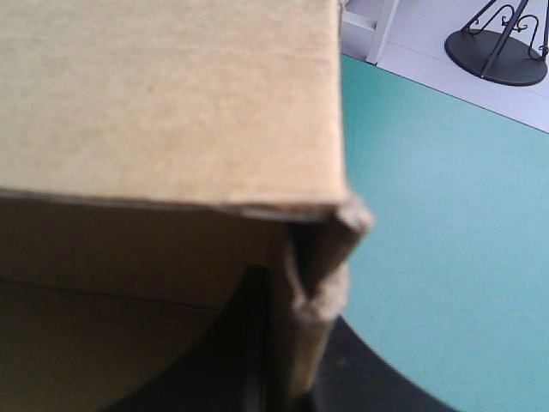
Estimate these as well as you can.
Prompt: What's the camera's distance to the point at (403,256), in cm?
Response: The depth is 29.4 centimeters.

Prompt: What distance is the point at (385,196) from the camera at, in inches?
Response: That's 13.0 inches.

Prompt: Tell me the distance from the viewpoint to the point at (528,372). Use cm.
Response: The point at (528,372) sits about 24.8 centimeters away.

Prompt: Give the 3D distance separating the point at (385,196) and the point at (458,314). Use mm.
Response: 100 millimeters

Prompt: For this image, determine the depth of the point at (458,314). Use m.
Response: About 0.268 meters.

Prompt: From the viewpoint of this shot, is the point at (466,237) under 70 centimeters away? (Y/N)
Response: Y

